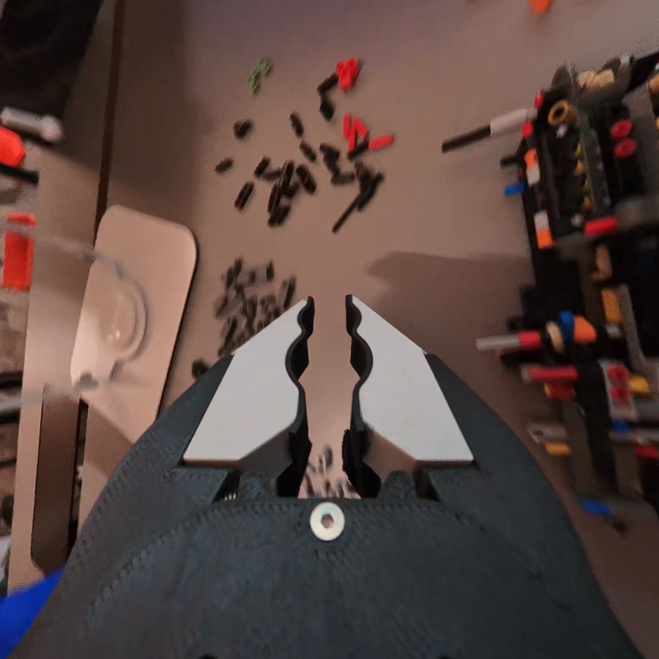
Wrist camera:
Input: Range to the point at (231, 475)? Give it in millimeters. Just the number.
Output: 61
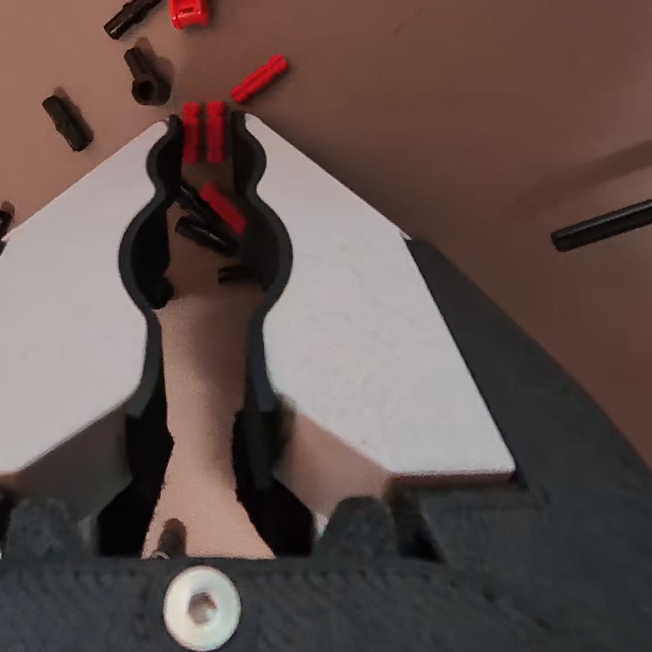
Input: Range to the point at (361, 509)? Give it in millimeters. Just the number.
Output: 66
